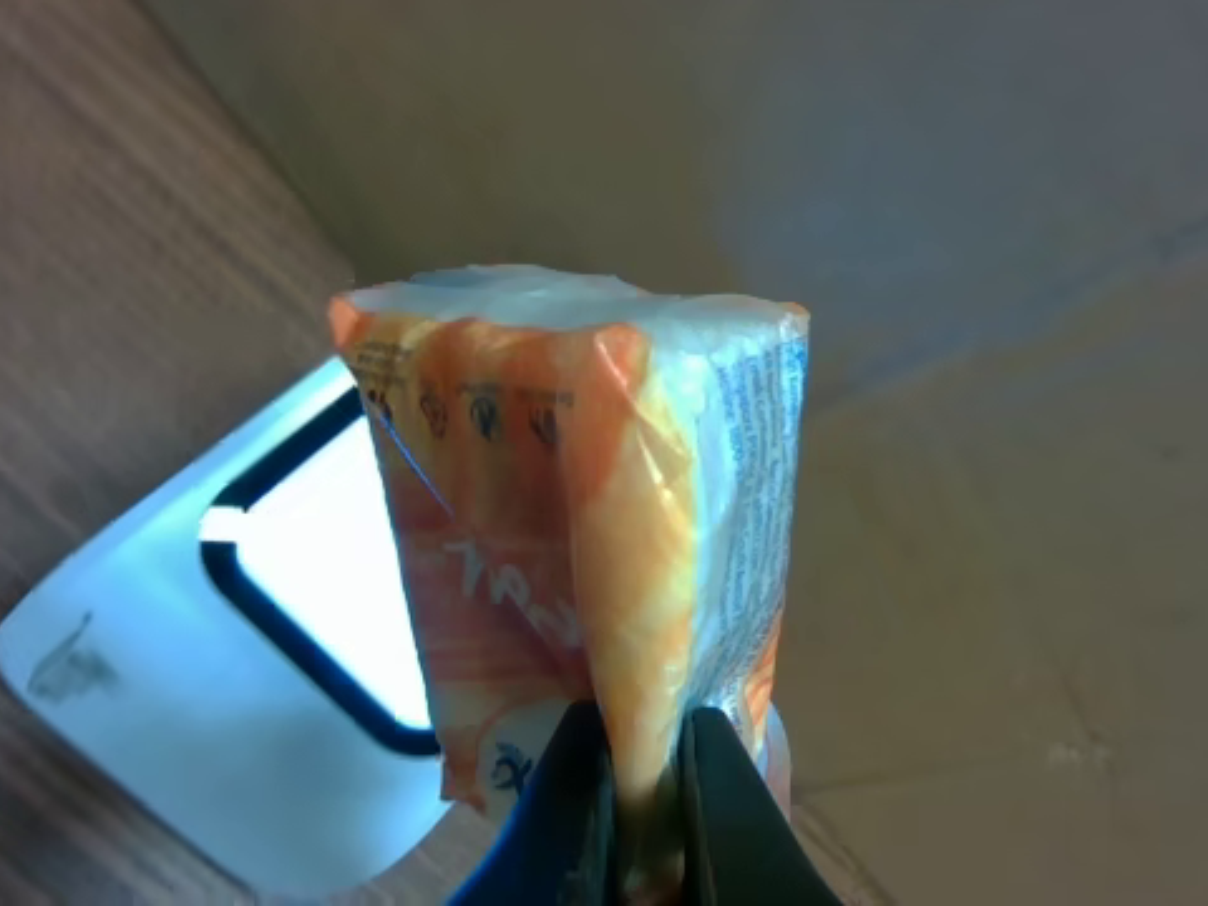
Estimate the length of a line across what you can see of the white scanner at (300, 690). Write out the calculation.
Real size ≈ 8.8 cm
Opposite edges: (152, 495), (417, 843)
Size in pixels = √((417 − 152)² + (843 − 495)²) = 437 px
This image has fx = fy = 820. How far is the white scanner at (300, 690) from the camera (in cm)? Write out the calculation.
Distance from the camera = focal length × real size ÷ size in pixels = 820 × 8.8 ÷ 437 = 16.5 cm
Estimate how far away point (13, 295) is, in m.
0.206
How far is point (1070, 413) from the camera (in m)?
0.203
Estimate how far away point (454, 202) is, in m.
0.260
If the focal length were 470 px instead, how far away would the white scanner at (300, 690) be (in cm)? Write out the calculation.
Distance from the camera = focal length × real size ÷ size in pixels = 470 × 8.8 ÷ 437 = 9.5 cm
